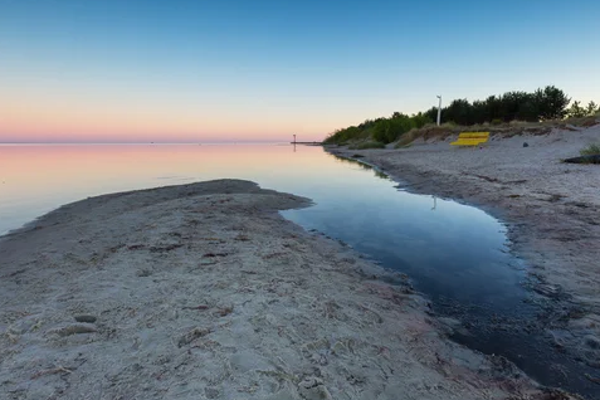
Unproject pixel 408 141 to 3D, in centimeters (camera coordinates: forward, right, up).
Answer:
(4593, 1522, 824)

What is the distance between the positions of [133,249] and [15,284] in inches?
58.1

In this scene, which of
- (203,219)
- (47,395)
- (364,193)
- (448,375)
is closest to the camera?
(47,395)

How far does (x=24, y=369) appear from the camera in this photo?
2406 millimetres

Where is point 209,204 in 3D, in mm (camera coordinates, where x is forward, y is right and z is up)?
(9218, -2529, -120)

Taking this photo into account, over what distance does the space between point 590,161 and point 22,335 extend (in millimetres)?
18865

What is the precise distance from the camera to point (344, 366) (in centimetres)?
252

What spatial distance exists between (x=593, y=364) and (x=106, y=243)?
6.66 m

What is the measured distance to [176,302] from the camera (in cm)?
345

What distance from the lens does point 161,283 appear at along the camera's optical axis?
3962 mm

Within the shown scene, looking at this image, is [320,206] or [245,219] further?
[320,206]

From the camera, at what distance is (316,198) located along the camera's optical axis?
40.3 feet

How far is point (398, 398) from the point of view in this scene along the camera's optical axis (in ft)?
7.31

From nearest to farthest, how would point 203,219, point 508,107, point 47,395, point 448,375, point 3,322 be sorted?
1. point 47,395
2. point 448,375
3. point 3,322
4. point 203,219
5. point 508,107

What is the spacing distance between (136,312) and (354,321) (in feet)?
6.99

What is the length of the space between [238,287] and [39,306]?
1.99 meters

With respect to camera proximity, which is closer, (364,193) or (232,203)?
(232,203)

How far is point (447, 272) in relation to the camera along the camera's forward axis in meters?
5.00

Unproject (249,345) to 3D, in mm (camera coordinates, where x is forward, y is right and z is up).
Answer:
(2671, -403, -1165)

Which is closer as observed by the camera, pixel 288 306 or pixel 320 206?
pixel 288 306

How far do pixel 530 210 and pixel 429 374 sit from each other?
286 inches

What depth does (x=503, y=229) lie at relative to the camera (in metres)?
7.00

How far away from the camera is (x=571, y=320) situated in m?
3.46
